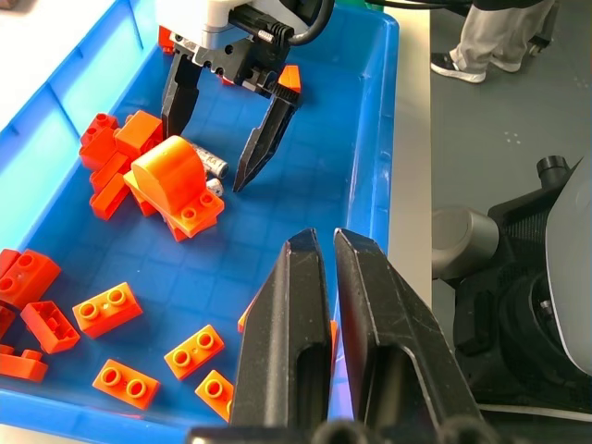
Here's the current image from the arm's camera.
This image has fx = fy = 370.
Q1. depth from camera for the point at (403, 250)
In mm, please.
A1. 251 millimeters

Q2. Depth check: is the point at (144, 172) in front of the point at (188, 88) from the camera's point of view?
A2. Yes

Q3. Which object has the greater depth, the point at (87, 374) or the point at (160, 224)?
A3. The point at (160, 224)

Q4. Give me the range from the camera to the point at (378, 141). In mm, please.
A4. 224 millimeters

Q5. Give me the range from the camera to the point at (223, 93). In mm, please.
A5. 308 millimeters

